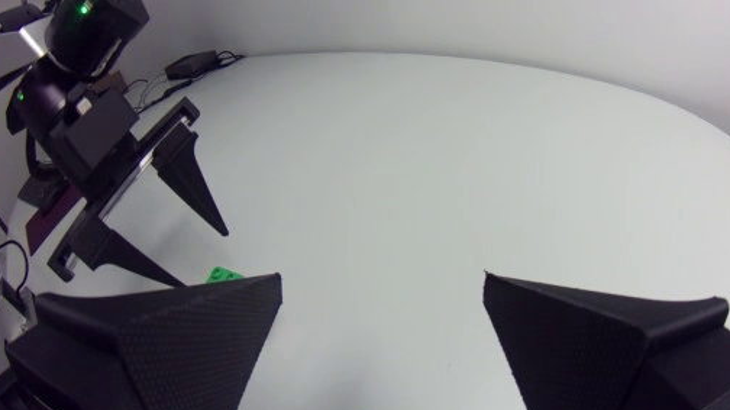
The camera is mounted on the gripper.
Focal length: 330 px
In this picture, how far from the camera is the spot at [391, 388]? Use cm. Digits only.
21.2
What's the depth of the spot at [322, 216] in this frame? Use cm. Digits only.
35.7
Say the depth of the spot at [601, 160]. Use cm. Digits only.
34.0
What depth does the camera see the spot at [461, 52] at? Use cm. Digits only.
65.1
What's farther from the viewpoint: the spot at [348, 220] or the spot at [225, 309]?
spot at [348, 220]
